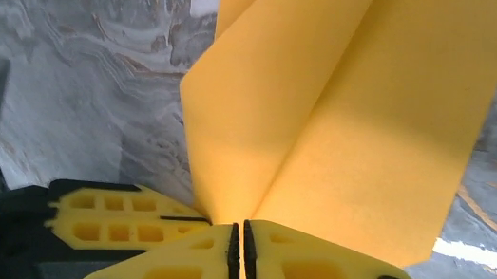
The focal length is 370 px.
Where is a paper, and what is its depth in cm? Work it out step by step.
Location: (336, 98)
Opposite edges: (217, 17), (490, 100)
Size in the image = sqrt((490 - 217)^2 + (100 - 17)^2) = 285 px
Physical size: about 9.5 cm
Depth = focal length * physical size / size in the image = 370 * 9.5 / 285 = 12.3 cm
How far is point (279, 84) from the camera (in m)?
0.13
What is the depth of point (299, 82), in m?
0.13
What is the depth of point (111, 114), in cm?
18.8
